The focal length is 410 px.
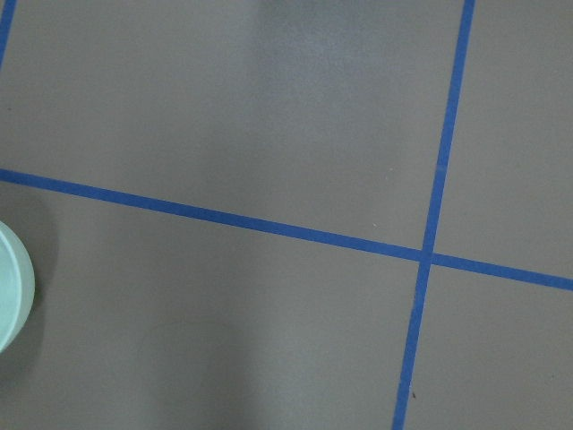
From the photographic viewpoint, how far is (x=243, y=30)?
1.211 feet

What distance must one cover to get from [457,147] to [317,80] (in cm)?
13.9

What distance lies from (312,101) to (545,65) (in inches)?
8.55

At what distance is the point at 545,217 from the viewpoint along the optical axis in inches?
14.63

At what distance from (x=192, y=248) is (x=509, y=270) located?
283mm

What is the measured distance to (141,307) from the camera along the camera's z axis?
1.170 feet

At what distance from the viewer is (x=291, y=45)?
37.0 cm

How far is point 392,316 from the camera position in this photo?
14.32 inches

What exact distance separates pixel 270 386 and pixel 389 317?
119 millimetres

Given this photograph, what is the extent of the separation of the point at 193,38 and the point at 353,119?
15.9cm

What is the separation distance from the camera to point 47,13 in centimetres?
36.4

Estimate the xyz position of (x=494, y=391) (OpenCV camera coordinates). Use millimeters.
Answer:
(184, 157, 364)

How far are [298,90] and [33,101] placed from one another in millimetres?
233

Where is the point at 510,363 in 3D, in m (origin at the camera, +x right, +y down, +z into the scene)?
(0.199, 0.133, 0.365)

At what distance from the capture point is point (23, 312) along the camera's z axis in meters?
0.309

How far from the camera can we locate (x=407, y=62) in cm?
37.3

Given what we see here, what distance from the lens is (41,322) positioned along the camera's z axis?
35.4cm

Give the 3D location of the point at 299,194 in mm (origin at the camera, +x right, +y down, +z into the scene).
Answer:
(11, -17, 365)
